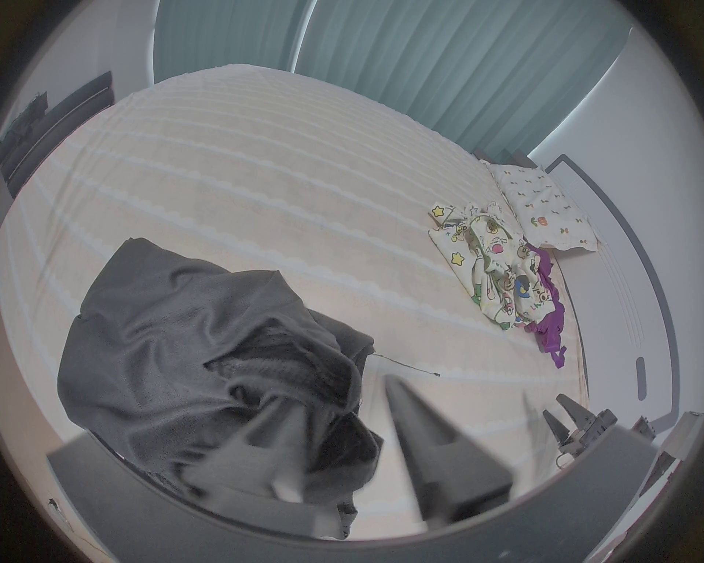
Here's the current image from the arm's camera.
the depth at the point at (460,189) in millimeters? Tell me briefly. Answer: About 494 mm.
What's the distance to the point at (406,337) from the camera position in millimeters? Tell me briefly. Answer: 210 mm from the camera.
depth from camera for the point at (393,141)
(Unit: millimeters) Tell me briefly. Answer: That's 490 mm.
